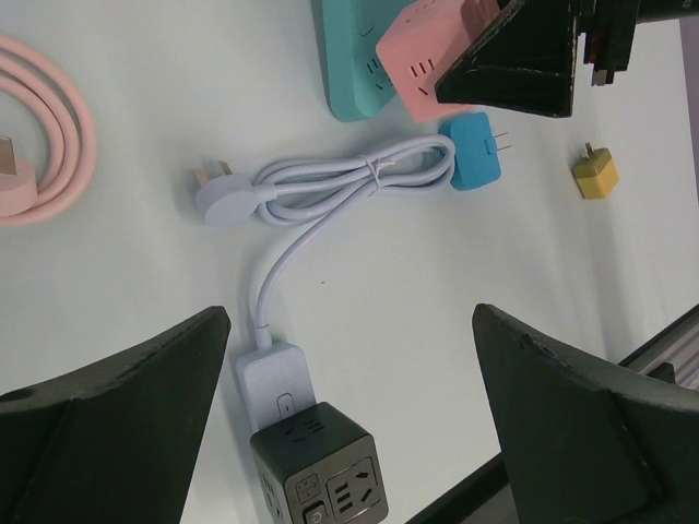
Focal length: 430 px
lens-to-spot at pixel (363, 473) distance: 9.8 in
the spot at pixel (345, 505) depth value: 9.6 in
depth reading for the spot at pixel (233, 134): 11.5 in
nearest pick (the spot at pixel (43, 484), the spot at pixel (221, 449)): The spot at pixel (43, 484)
